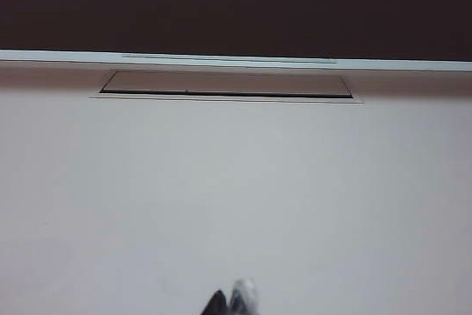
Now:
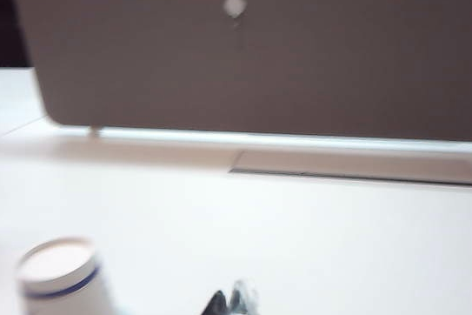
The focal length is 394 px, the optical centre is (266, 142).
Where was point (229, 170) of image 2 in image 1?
[99, 91]
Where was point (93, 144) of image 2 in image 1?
out of view
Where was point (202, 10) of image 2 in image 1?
out of view
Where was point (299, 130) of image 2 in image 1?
[179, 47]
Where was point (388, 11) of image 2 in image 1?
out of view
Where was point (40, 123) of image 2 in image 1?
out of view
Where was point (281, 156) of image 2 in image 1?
[160, 76]
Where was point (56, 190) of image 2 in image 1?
out of view
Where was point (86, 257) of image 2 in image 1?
out of view
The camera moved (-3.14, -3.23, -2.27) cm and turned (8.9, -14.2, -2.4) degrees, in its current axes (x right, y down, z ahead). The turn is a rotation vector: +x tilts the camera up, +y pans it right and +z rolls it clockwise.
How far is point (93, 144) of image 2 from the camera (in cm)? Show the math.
Same point in image 1: out of view, so can't triangulate
Depth ≈ 76.5 cm
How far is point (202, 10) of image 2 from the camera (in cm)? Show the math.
Same point in image 1: out of view, so can't triangulate
Depth ≈ 66.3 cm
